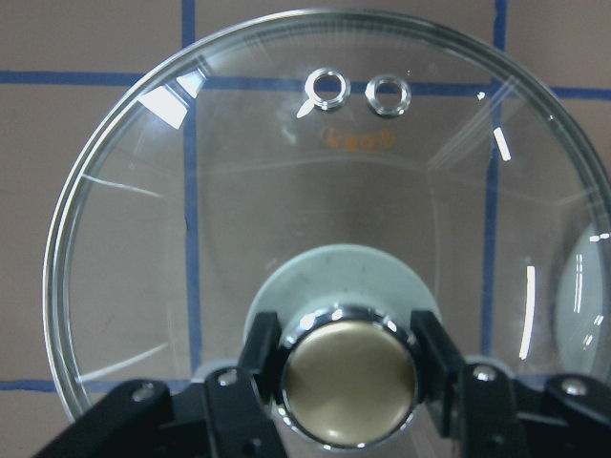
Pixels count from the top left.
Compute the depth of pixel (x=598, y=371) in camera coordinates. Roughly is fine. It's roughly 8 inches from the lens.
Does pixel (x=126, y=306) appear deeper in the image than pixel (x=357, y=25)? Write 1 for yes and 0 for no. 1
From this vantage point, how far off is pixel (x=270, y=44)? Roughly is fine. It's about 7 inches away.
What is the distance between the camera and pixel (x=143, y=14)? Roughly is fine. Pixel (x=143, y=14) sits about 14 inches away.
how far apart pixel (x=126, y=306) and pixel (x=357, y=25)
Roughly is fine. Estimated: 11 inches.
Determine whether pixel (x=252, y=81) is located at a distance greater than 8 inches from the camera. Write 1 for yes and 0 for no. 1
